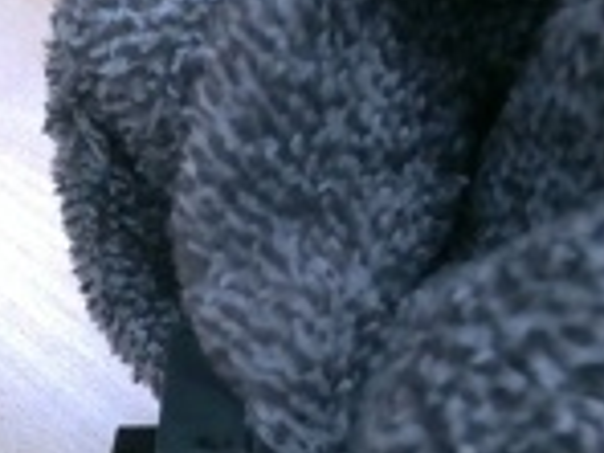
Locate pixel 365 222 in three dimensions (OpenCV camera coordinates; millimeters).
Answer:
(6, 0, 84)

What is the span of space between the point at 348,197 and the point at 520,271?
2.0 centimetres

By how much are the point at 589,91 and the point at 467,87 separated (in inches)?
0.55

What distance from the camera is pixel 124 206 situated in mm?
98

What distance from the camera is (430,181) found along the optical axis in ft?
0.280

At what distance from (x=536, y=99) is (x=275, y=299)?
0.029 metres

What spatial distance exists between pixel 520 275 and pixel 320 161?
0.023 metres

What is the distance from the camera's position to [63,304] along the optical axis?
6.62 inches

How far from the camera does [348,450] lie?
78 millimetres

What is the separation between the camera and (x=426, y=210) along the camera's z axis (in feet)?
0.281

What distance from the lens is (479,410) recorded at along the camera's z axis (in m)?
0.066

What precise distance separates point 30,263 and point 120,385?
0.107 feet

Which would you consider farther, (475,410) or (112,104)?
(112,104)

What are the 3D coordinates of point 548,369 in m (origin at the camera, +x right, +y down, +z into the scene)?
(0.018, 0.010, 0.065)

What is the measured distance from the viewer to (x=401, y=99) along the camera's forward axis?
0.082 metres

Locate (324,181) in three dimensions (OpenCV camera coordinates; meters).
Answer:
(0.002, -0.004, 0.083)

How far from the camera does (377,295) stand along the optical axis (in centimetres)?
8.5

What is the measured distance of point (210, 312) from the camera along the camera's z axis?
3.37 inches

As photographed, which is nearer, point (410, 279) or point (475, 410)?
point (475, 410)

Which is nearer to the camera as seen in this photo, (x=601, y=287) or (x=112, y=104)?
(x=601, y=287)
